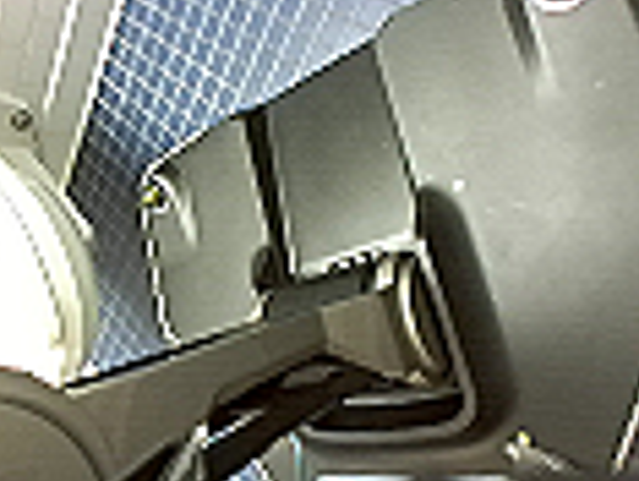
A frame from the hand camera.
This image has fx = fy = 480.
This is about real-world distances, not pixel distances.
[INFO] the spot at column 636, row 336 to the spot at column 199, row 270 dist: 50 cm
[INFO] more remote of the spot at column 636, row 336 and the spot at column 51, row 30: the spot at column 51, row 30
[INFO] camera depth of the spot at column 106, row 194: 120 cm
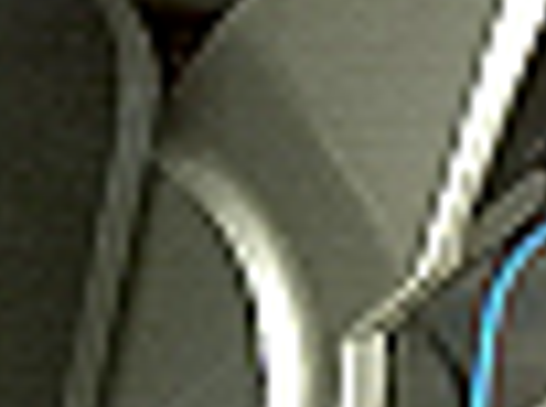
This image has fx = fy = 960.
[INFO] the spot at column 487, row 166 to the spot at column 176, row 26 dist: 15 cm
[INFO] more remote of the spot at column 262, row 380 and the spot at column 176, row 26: the spot at column 176, row 26
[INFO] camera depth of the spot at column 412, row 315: 23 cm
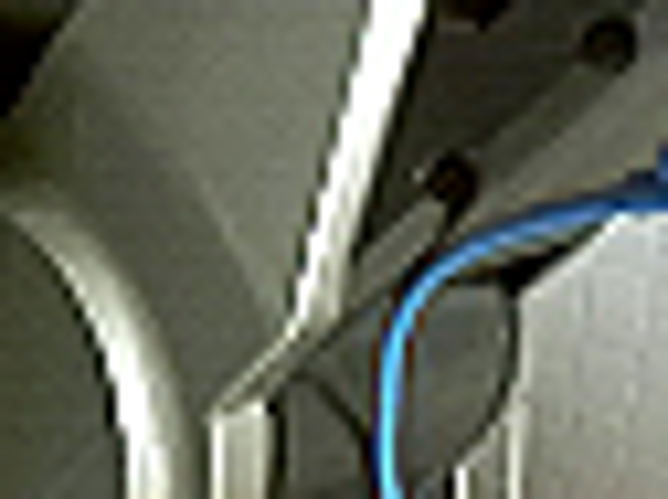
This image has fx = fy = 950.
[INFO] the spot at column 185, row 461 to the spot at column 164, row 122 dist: 6 cm
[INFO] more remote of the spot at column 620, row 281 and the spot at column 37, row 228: the spot at column 620, row 281
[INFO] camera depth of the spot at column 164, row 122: 17 cm
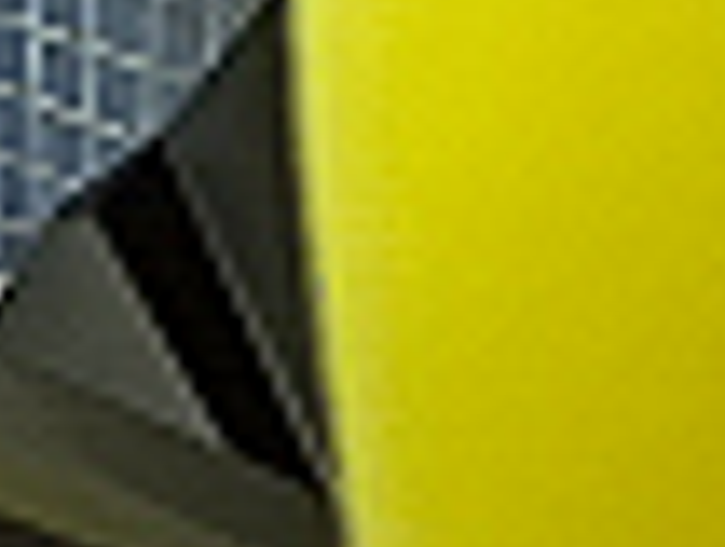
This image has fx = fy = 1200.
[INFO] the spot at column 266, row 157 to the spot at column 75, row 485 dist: 25 cm
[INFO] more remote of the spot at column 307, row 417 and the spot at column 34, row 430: the spot at column 307, row 417
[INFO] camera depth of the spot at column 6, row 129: 97 cm
